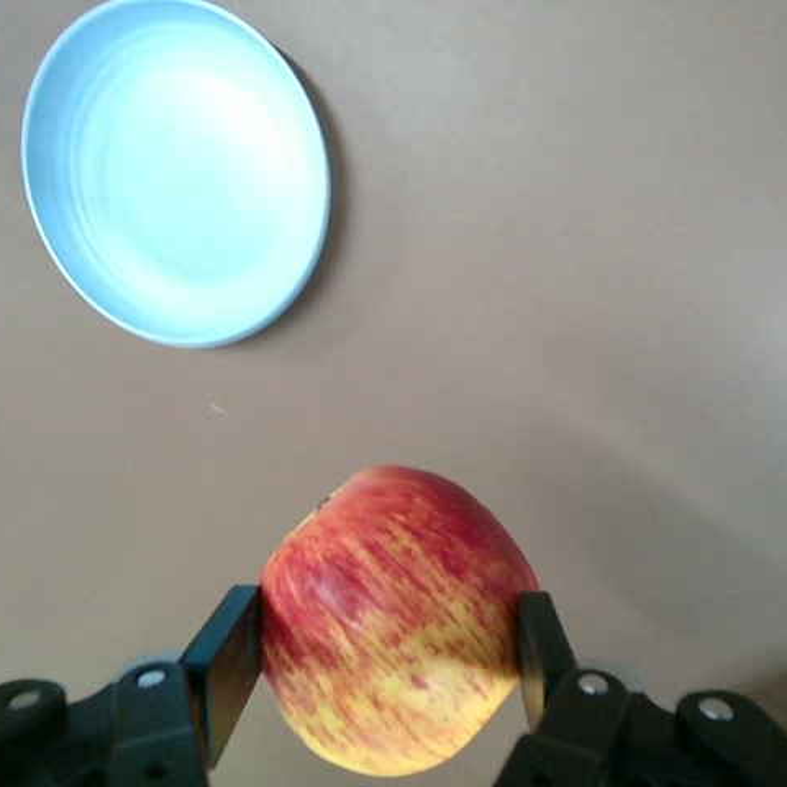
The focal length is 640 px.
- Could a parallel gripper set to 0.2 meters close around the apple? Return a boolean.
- true
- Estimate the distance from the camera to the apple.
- Its depth is about 0.133 meters.
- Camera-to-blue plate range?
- Somewhere near 0.394 meters.
